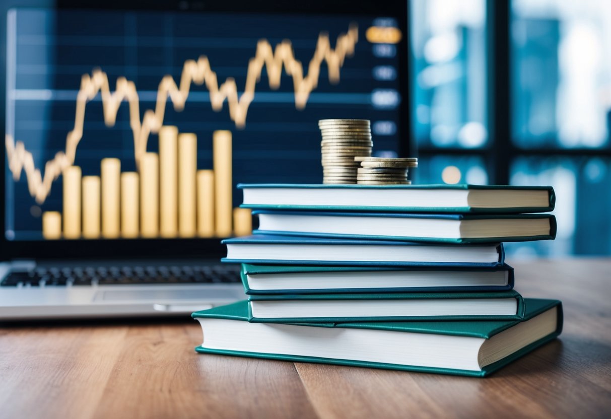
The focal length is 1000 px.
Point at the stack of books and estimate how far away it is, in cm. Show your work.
Pixel: (386, 279)
Endpoints: (193, 316), (556, 300)
Size in the image = √((556 - 193)² + (316 - 300)²) = 363 px
Physical size ≈ 19.1 cm
Distance from the camera = focal length × physical size / size in the image = 1000 × 19.1 / 363 = 52.6 cm
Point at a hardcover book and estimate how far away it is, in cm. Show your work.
Pixel: (385, 341)
Endpoints: (204, 338), (553, 338)
Size in the image = 553 - 204 = 349 px
Physical size ≈ 18.3 cm
Distance from the camera = focal length × physical size / size in the image = 1000 × 18.3 / 349 = 52.4 cm
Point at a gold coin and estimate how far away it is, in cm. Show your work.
Pixel: (386, 159)
Endpoints: (354, 158), (417, 160)
Size in the image = √((417 - 354)² + (160 - 158)²) = 63 px
Physical size ≈ 3.4 cm
Distance from the camera = focal length × physical size / size in the image = 1000 × 3.4 / 63 = 54.0 cm
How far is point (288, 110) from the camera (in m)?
0.805
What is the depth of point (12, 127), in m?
0.775
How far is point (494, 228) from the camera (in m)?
0.518
